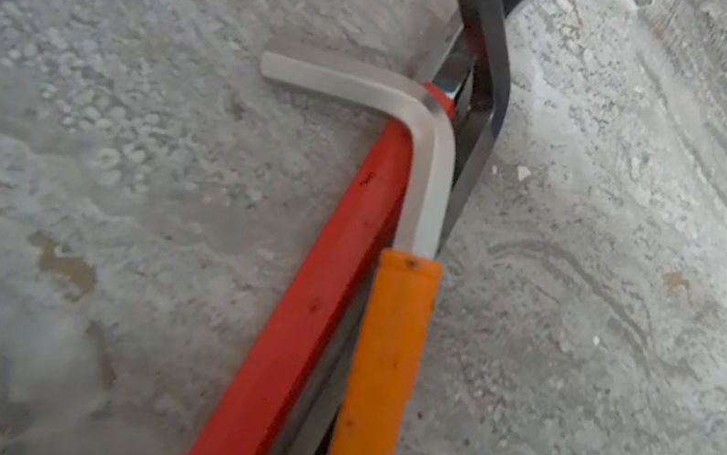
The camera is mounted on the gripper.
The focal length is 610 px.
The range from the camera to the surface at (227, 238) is 0.128 m.
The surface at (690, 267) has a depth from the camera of 0.152 m.
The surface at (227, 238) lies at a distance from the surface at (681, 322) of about 0.111 m.
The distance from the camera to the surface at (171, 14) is 0.129 m.
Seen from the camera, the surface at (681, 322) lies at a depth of 0.150 m.
